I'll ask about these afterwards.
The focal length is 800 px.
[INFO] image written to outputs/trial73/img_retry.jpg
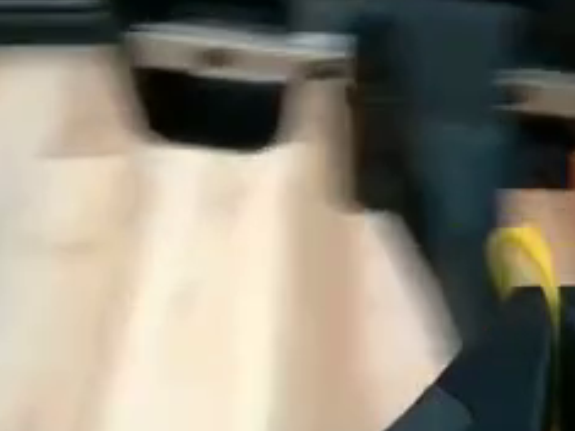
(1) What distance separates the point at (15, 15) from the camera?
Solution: 56.0 centimetres
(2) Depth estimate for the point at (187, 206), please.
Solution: 44.6 centimetres
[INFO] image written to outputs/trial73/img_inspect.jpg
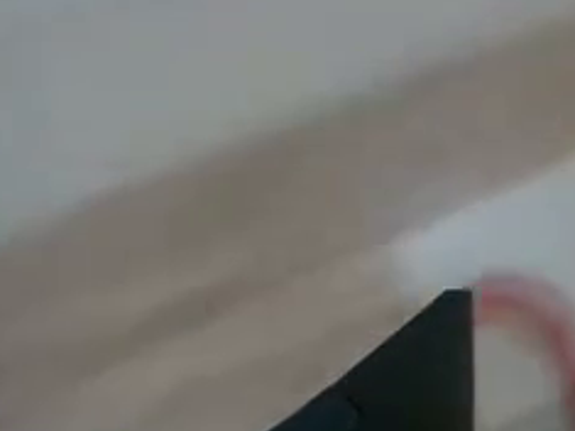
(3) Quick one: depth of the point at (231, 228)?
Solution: 18.0 centimetres
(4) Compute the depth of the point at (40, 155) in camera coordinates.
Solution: 19.3 centimetres
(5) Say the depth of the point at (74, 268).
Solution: 18.5 centimetres
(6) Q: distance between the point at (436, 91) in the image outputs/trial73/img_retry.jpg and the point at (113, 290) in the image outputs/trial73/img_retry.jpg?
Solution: 30.3 centimetres
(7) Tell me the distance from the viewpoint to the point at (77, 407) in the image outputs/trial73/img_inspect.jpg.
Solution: 17.8 centimetres
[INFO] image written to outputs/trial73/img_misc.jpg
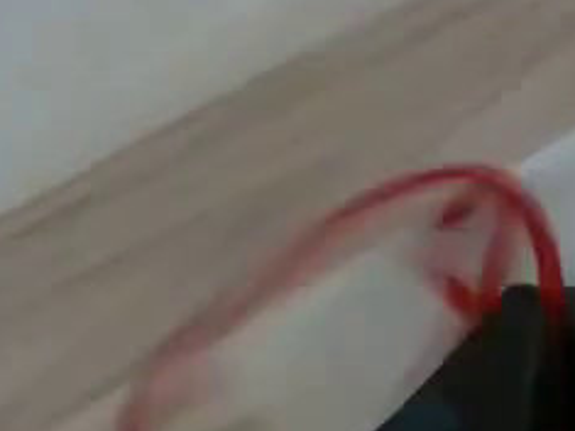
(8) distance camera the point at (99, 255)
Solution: 13.0 centimetres
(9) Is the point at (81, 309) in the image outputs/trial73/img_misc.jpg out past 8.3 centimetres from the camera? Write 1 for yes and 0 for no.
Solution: 1
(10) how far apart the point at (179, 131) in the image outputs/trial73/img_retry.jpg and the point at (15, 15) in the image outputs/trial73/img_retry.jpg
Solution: 41.1 centimetres
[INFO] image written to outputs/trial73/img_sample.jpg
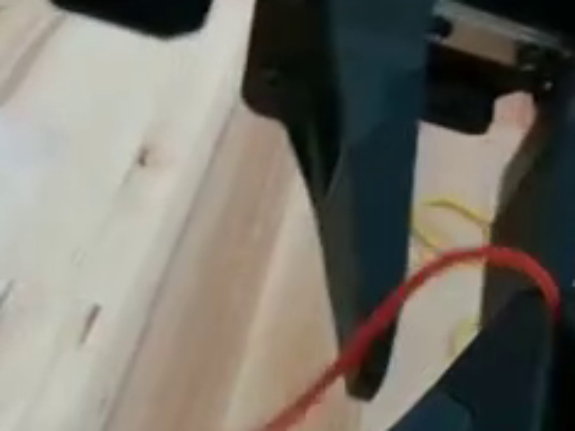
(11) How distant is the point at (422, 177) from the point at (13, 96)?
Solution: 17.0 centimetres
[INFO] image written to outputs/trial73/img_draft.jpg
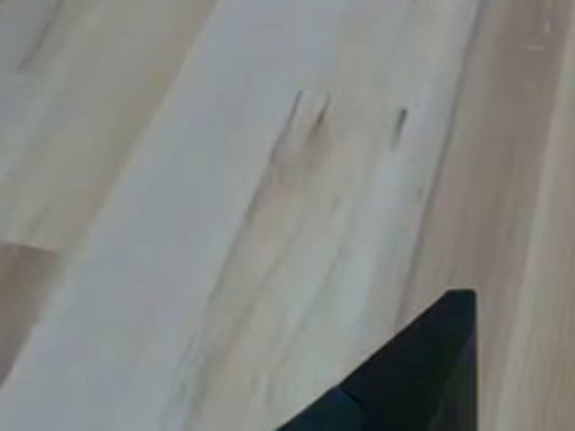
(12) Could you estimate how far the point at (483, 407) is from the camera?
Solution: 20.8 centimetres
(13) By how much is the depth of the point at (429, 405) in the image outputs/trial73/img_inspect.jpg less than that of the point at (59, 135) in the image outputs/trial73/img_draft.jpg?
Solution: 21.1 centimetres
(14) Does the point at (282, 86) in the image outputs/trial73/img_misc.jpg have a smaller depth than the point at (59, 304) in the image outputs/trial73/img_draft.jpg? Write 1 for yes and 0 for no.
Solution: 1
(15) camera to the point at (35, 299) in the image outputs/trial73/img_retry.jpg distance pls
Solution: 41.5 centimetres
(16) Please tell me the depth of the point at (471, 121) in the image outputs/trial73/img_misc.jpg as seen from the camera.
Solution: 11.3 centimetres
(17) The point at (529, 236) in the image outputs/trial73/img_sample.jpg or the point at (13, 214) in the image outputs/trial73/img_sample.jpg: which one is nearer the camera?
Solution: The point at (529, 236) in the image outputs/trial73/img_sample.jpg
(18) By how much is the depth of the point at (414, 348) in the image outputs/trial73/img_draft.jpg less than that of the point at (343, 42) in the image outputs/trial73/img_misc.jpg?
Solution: 3.7 centimetres
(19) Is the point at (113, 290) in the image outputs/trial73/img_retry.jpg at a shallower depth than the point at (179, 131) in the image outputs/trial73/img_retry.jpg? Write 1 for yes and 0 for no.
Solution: 0
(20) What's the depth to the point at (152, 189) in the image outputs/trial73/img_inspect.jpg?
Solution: 18.6 centimetres
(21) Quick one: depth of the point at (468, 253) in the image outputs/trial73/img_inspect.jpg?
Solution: 16.8 centimetres
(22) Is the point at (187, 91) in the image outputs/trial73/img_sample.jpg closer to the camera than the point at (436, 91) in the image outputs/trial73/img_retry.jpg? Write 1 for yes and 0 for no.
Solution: 0
